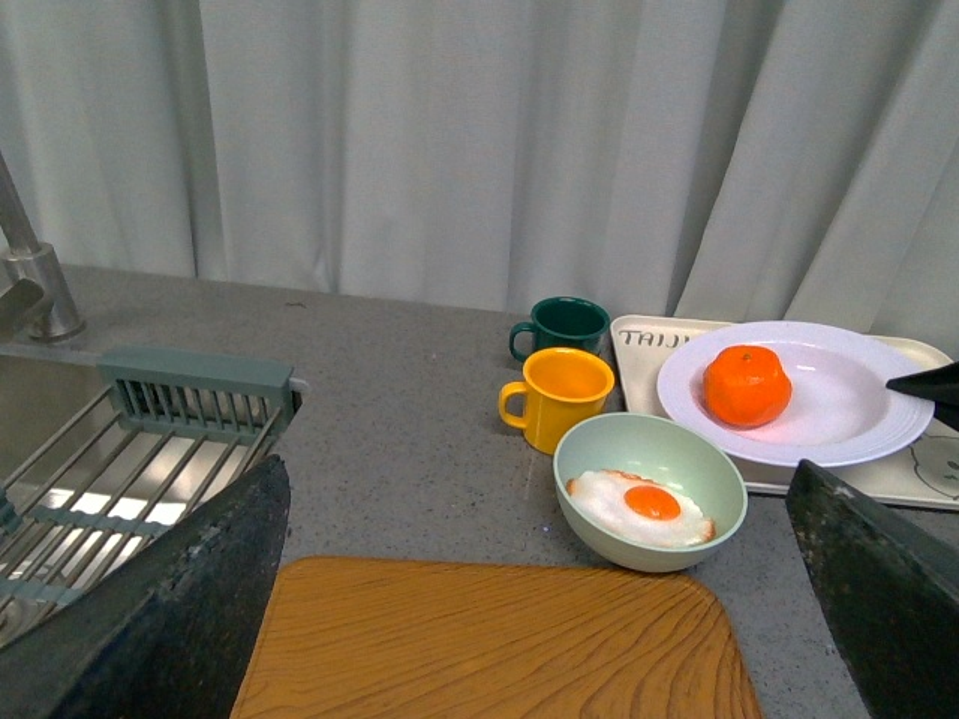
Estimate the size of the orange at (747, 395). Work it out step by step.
Real size ≈ 7.7 cm
Endpoints: (747, 345), (747, 427)
Size in the image = 427 − 345 = 82 px
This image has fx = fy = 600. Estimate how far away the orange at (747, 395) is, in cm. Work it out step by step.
Depth = focal length × real size / size in the image = 600 × 7.7 / 82 = 56.3 cm
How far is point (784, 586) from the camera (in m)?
0.408
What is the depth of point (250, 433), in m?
0.610
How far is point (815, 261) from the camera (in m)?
0.624
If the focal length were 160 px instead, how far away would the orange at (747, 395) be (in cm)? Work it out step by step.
Depth = focal length × real size / size in the image = 160 × 7.7 / 82 = 15.0 cm
